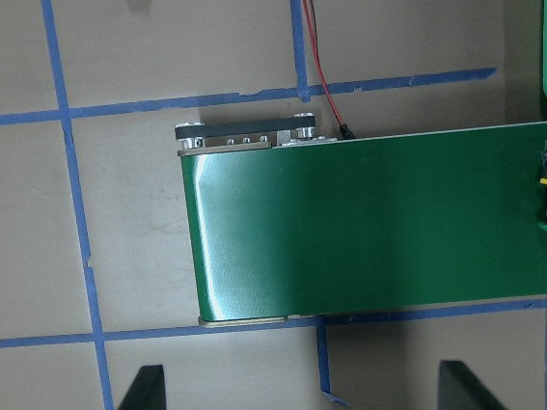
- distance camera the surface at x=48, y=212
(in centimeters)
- 46.1 centimeters.
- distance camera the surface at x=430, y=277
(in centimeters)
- 39.6 centimeters.
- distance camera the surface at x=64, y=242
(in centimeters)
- 46.6 centimeters.
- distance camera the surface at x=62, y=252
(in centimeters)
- 46.8 centimeters.
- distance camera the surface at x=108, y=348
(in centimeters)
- 48.3 centimeters.
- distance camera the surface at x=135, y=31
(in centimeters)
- 43.4 centimeters.
